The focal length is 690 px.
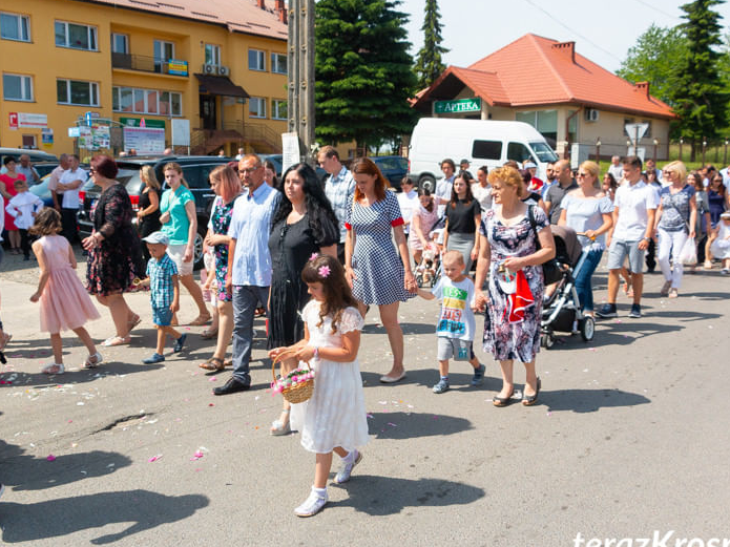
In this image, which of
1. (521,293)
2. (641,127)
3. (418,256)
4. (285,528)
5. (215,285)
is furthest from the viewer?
(641,127)

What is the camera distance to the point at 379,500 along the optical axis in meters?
4.10

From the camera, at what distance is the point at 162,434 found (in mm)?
5228

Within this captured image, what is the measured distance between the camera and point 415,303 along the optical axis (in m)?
10.6

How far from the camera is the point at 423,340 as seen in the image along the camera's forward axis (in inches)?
321

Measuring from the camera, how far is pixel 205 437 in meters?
5.12

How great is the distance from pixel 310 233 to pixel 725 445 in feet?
11.0

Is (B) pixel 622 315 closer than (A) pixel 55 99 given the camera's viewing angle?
Yes

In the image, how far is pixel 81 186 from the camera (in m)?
14.6

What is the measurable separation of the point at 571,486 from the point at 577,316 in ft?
12.9

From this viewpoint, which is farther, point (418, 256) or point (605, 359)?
point (418, 256)

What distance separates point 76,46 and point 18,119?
18.7 feet

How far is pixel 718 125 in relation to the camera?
49005 millimetres

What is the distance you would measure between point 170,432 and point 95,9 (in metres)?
37.9

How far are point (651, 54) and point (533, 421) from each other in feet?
253

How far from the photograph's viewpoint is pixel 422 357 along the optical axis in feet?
24.2

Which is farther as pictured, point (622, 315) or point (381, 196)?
point (622, 315)

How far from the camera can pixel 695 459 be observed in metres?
4.65

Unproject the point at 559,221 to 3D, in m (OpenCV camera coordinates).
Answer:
(2.46, -0.66, 8.74)

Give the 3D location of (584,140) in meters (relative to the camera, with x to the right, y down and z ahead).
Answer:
(12.89, -7.84, 40.60)

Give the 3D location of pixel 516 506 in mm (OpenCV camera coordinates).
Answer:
(874, 1348, 4002)

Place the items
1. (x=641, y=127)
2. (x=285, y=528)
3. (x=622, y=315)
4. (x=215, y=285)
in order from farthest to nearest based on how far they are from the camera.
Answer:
(x=641, y=127), (x=622, y=315), (x=215, y=285), (x=285, y=528)

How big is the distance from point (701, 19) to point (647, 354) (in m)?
48.3
